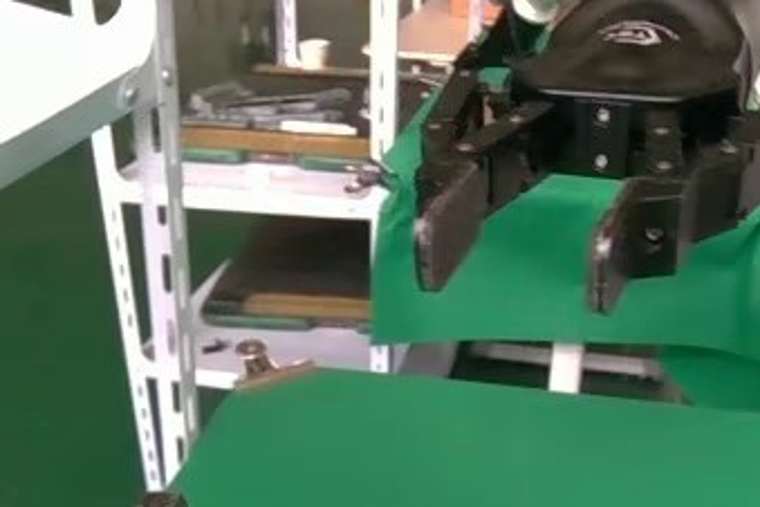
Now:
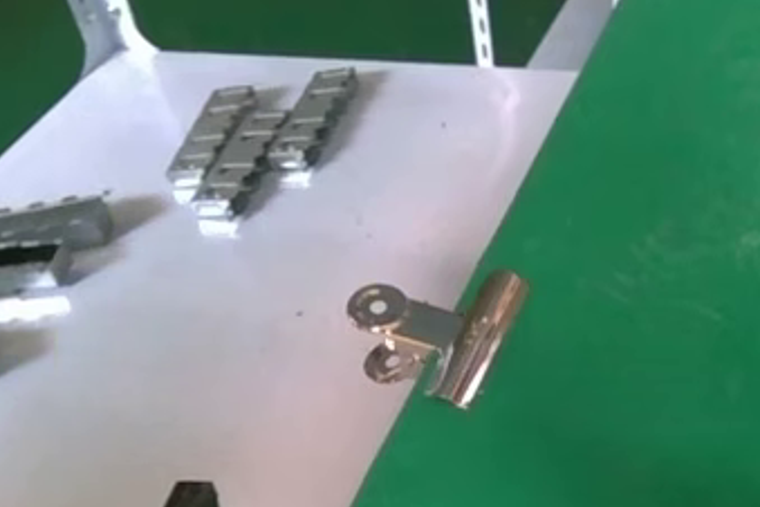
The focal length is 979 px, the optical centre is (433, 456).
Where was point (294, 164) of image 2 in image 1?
out of view
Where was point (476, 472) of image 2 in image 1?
out of view
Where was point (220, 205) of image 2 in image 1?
out of view
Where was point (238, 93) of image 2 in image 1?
out of view
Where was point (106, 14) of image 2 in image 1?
out of view
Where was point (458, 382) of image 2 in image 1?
out of view
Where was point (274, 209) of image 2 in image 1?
out of view
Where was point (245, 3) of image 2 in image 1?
out of view
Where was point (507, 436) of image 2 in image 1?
out of view
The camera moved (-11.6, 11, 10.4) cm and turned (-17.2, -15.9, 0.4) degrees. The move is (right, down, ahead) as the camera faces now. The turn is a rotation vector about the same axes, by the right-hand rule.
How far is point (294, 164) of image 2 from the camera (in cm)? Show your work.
In image 1: out of view, so can't triangulate
Estimated depth ≈ 66.7 cm
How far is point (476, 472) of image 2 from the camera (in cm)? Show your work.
In image 1: out of view, so can't triangulate
Estimated depth ≈ 33.7 cm
